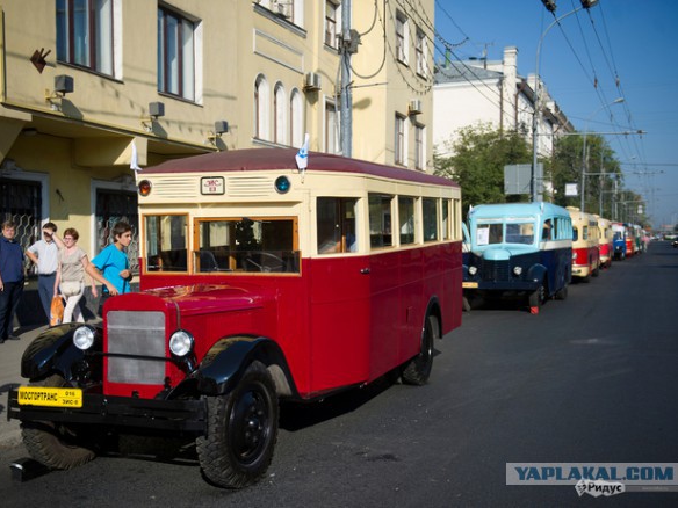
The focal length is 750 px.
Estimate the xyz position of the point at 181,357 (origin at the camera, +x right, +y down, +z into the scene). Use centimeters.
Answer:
(-109, 72, 517)

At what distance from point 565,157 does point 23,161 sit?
59252mm

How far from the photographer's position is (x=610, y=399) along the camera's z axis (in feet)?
26.1

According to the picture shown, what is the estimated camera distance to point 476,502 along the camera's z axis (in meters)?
4.93

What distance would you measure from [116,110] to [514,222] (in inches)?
388

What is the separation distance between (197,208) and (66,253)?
4.60m

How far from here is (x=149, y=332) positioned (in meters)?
5.26

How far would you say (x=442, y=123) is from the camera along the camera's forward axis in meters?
48.0

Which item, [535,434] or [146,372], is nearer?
[146,372]

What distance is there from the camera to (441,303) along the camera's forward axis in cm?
940

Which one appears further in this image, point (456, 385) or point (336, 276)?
point (456, 385)

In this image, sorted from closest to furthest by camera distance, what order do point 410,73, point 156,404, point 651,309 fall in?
point 156,404 → point 651,309 → point 410,73

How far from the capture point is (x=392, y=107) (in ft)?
79.1

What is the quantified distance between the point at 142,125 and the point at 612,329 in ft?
29.9

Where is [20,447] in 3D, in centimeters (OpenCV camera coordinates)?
(-275, 167, 642)

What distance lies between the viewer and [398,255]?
24.7 feet

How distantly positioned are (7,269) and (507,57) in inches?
1704

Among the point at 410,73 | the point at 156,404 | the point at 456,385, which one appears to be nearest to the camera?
the point at 156,404

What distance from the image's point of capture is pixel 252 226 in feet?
20.7

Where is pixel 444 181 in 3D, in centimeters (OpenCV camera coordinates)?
(134, -93, 956)

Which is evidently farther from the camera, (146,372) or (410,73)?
(410,73)

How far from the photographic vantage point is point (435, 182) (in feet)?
30.0

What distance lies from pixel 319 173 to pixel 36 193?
7.59 meters
